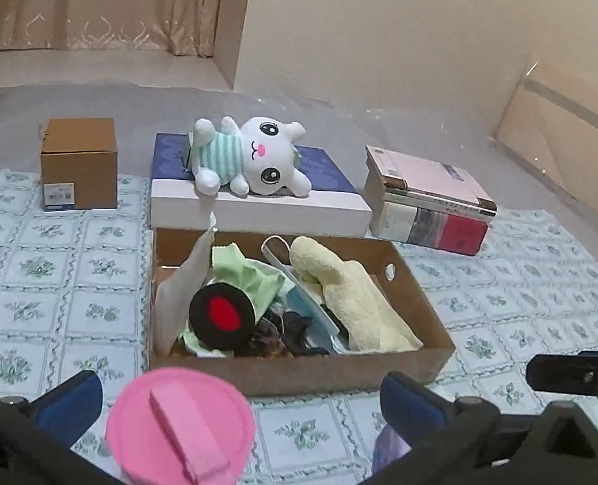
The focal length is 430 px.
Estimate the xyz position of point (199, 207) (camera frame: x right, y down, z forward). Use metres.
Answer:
(-0.145, -0.052, 0.620)

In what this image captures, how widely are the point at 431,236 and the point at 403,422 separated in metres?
0.685

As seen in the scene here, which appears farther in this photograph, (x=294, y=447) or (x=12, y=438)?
(x=294, y=447)

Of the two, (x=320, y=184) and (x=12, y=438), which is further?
(x=320, y=184)

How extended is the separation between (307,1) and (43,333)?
4.342 ft

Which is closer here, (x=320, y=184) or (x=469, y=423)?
(x=469, y=423)

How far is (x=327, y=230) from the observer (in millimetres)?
698

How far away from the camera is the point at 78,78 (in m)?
1.306

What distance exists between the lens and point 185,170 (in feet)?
2.218

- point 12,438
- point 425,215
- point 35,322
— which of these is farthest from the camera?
point 425,215

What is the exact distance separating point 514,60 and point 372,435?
71.28 inches

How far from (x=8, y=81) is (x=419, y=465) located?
163.8cm

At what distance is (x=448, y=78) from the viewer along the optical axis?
1.597 metres

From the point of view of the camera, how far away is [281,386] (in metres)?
0.413

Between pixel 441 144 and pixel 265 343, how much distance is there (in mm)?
1178

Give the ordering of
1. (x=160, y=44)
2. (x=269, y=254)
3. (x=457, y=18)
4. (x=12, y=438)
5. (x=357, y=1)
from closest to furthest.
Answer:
(x=12, y=438) < (x=269, y=254) < (x=357, y=1) < (x=457, y=18) < (x=160, y=44)

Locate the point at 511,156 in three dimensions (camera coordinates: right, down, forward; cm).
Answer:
(90.2, -37.0, 163.0)

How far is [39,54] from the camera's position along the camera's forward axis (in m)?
1.587

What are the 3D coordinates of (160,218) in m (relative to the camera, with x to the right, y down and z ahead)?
(-0.203, -0.037, 0.611)

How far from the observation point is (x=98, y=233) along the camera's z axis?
576 mm

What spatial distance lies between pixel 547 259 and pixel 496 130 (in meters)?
1.126

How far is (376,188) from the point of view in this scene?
0.771m

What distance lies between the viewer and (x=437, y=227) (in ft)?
2.492
